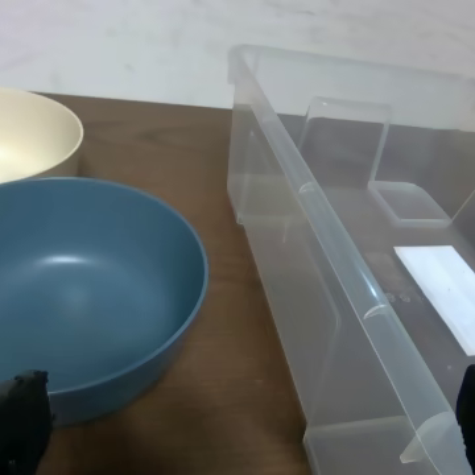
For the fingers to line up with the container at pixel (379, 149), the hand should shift 5.7 inches right.
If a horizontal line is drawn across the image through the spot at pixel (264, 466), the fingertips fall above it.
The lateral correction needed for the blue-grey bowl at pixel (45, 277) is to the left.
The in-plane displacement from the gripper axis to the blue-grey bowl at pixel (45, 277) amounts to 5.6 inches left and 3.4 inches down.
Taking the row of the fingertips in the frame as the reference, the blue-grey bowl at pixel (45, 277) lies above it.
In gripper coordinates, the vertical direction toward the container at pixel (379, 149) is down.
